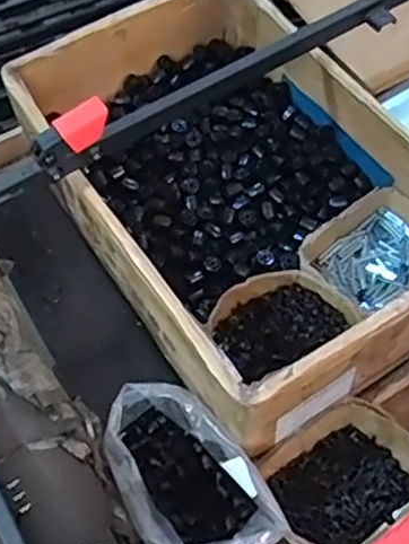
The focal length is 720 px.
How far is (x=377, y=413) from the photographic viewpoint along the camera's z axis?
767 mm

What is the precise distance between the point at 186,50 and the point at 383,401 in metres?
0.540

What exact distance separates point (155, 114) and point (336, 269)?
0.315 m

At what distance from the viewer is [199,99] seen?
97.6 cm

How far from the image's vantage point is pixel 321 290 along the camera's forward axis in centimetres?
80.9

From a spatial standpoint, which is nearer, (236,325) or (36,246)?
(236,325)

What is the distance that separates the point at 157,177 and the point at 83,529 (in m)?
0.487

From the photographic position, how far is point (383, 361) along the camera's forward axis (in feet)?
2.504

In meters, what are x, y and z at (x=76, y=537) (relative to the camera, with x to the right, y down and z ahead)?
(-0.102, 0.212, 0.586)

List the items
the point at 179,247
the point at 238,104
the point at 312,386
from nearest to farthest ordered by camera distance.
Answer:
the point at 312,386, the point at 179,247, the point at 238,104

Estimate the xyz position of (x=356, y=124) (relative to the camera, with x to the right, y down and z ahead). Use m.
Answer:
(0.186, -0.180, 0.870)

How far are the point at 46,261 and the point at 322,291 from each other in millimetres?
362

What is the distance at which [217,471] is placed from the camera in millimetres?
746

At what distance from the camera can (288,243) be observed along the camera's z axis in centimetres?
90.9

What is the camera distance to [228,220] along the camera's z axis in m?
0.906

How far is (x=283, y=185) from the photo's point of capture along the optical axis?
3.041ft

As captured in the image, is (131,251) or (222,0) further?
(222,0)

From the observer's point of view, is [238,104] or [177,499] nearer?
[177,499]

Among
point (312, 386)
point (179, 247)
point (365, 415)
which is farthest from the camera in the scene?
point (179, 247)

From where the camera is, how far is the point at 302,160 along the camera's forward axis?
92.4cm

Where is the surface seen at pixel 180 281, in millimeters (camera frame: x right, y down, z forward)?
(-29, 11, 857)

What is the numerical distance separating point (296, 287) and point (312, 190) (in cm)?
15.1

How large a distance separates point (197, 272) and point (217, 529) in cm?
29.1
